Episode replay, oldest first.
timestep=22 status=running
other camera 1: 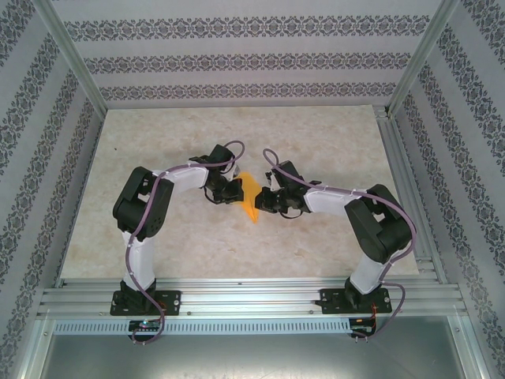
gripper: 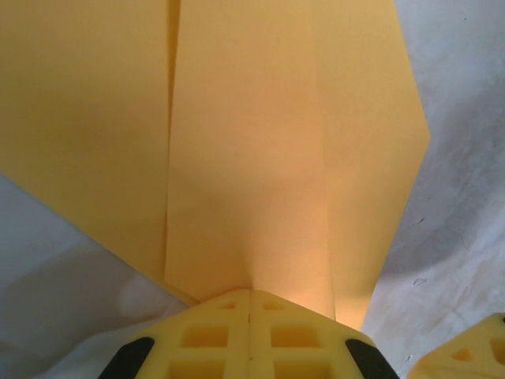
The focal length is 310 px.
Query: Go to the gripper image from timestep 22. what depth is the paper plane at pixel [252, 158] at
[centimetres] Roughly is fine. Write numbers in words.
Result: Eight centimetres.
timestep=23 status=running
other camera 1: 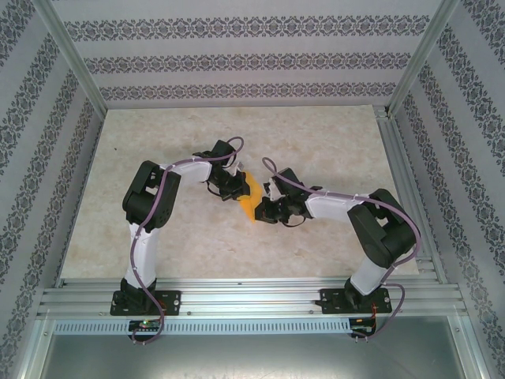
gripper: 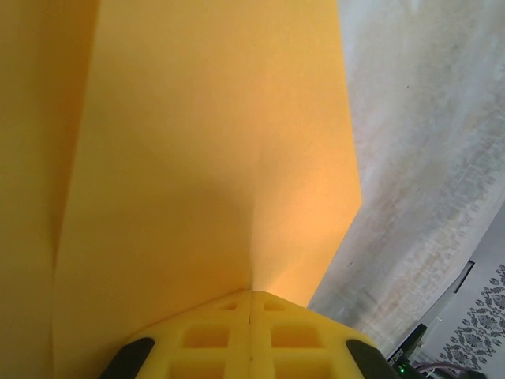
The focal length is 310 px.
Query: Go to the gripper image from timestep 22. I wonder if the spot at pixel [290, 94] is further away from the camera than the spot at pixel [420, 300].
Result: No.
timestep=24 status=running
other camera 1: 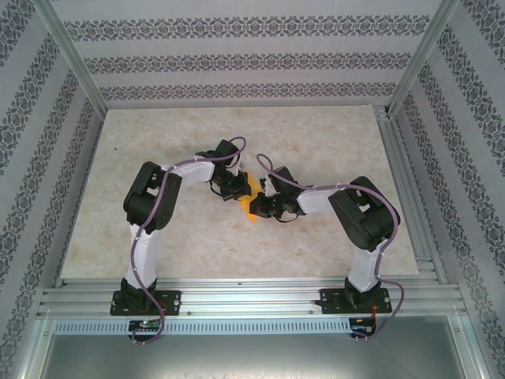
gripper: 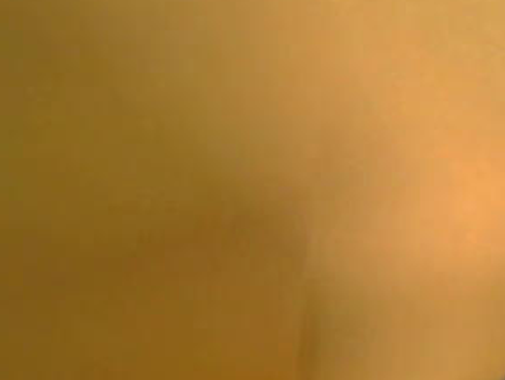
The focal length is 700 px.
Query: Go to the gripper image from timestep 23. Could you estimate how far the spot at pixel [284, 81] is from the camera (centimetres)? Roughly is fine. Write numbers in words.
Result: Seven centimetres.
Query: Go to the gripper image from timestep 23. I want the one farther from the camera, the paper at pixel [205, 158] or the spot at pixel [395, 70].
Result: The spot at pixel [395, 70].
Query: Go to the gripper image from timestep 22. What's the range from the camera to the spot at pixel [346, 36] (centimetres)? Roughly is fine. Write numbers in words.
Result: Eight centimetres.
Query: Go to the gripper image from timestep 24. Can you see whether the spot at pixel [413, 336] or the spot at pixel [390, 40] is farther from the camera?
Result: The spot at pixel [413, 336].
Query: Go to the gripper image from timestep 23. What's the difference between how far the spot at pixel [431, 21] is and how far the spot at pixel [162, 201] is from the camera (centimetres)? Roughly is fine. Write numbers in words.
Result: Three centimetres.
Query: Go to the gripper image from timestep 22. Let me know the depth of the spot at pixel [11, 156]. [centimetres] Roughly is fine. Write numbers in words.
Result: Five centimetres.
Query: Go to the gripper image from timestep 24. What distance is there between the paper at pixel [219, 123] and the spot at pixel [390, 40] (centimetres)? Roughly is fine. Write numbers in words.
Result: Two centimetres.
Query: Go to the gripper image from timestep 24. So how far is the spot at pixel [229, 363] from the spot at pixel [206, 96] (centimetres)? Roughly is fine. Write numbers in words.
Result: Three centimetres.
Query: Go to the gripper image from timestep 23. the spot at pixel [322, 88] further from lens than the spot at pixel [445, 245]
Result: No.
